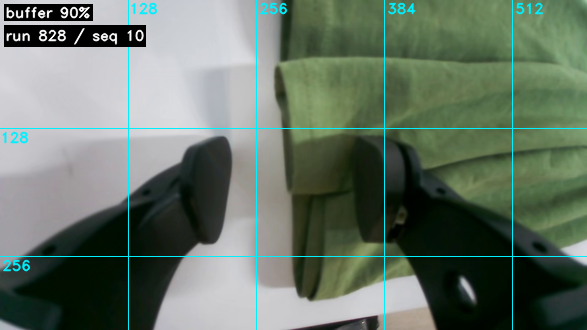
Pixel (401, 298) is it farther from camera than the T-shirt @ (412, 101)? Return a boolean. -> True
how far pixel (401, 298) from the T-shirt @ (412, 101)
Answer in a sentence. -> My estimate is 0.121m.
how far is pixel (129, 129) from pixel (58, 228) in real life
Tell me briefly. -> Estimated: 0.062m.
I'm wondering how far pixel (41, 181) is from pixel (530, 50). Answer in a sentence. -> That's roughly 0.254m.
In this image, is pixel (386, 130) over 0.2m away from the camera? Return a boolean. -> False
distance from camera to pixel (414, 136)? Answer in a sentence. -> Its depth is about 0.114m.
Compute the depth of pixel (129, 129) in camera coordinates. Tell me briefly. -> Roughly 0.115m.
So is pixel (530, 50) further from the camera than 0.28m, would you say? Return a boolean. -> False
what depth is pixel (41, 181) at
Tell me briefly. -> 0.115m from the camera.
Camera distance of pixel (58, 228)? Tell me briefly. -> Somewhere near 0.121m.
